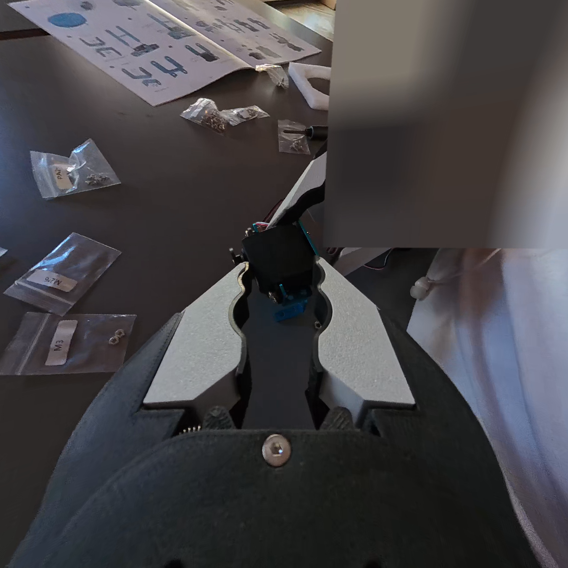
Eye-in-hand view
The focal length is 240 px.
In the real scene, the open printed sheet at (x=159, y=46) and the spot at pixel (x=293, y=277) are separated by 0.443 m, point to point.
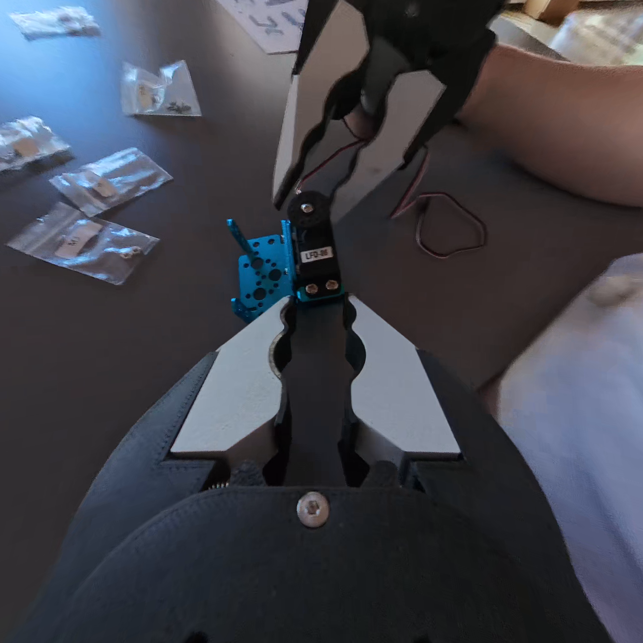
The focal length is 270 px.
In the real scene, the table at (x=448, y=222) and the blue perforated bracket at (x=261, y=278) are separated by 0.165 m, point to point.
